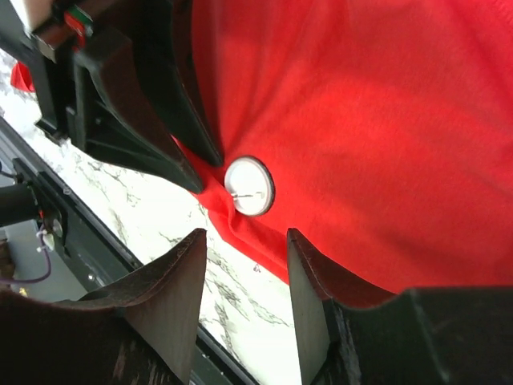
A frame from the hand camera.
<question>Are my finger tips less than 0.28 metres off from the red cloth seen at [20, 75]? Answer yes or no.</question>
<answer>no</answer>
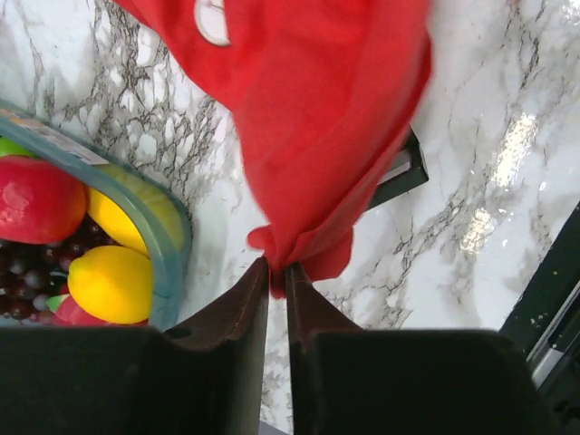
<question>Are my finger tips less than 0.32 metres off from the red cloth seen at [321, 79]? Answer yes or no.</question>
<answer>yes</answer>
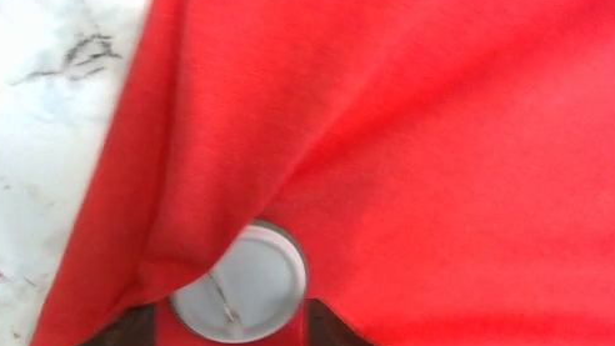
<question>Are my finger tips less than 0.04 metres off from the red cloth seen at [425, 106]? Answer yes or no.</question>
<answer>no</answer>
